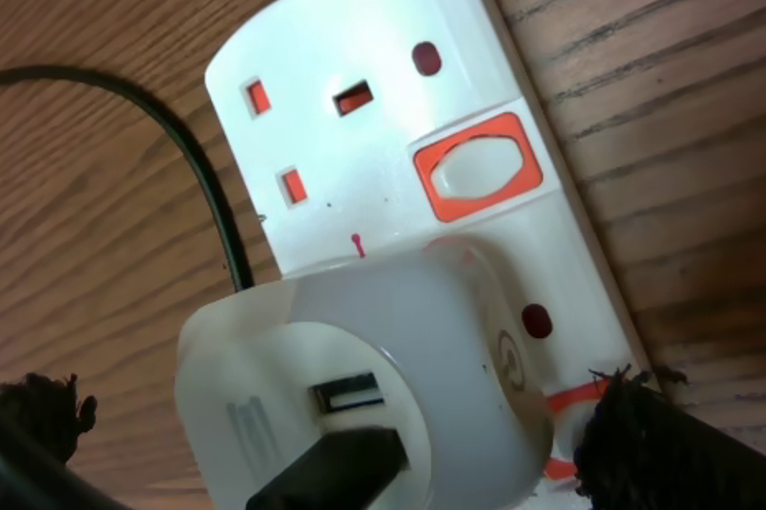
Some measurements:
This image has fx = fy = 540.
How do I reposition the tool tip sideways and up or down so it's aimed at the red switch (mm)?
27 right, 36 up
sideways offset the white adapter vs gripper
(in mm)
4 right
how far forward along the approach axis is the red switch relative to the finger tips
(in mm) Leave out the unit.
26
Quick one: in the hand's frame, is the white adapter up or down from the tool line, and how far (mm)?
14 up
